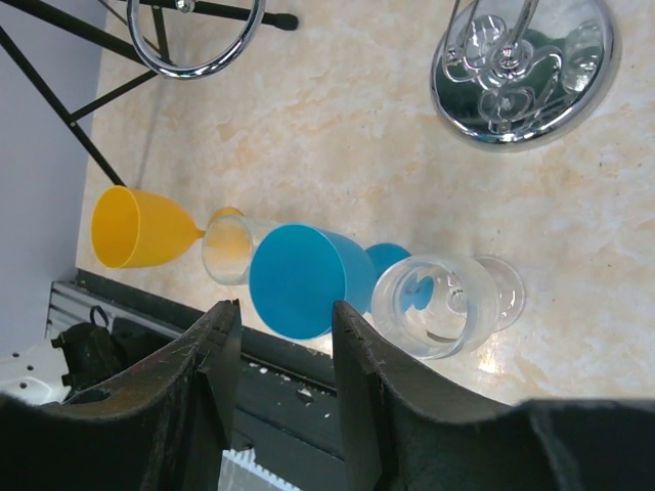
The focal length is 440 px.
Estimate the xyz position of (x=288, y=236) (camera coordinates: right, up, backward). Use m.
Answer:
(-0.030, 0.006, -0.328)

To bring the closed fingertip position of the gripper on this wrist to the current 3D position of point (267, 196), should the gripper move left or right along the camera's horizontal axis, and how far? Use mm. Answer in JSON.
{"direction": "left", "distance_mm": 59}

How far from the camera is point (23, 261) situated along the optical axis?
0.728 m

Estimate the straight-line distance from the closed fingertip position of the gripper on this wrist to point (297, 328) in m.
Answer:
0.173

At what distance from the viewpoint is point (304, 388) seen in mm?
499

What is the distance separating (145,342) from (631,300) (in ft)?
1.836

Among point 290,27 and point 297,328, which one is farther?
point 290,27

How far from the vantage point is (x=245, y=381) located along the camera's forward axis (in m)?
0.537

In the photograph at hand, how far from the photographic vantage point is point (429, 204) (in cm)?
43.9

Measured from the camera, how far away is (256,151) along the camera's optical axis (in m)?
0.552

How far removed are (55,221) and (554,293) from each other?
30.97 inches

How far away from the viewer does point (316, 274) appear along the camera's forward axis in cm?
32.9

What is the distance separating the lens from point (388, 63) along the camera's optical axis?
1.535ft

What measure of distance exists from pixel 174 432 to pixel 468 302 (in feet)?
0.670

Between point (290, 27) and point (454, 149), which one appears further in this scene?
point (290, 27)

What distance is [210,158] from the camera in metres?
0.593

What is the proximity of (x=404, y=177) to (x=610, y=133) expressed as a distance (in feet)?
0.566

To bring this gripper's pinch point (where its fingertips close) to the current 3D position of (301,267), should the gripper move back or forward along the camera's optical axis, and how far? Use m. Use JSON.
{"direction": "forward", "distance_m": 0.188}

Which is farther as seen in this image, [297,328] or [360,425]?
[297,328]

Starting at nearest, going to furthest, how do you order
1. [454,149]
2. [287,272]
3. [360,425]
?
[360,425], [287,272], [454,149]

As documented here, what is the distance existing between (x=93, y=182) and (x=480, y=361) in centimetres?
67.4

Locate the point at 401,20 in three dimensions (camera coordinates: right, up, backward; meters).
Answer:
(0.076, 0.232, -0.462)

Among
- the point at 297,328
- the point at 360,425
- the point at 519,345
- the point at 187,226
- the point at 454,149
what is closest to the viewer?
the point at 360,425

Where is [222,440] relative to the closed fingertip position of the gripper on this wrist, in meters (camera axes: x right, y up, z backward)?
(-0.011, -0.027, 0.040)

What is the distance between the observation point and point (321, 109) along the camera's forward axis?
1.659 feet

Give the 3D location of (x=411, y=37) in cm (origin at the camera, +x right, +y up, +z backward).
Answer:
(8.5, 21.2, -45.6)

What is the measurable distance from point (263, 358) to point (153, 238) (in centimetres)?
20.9
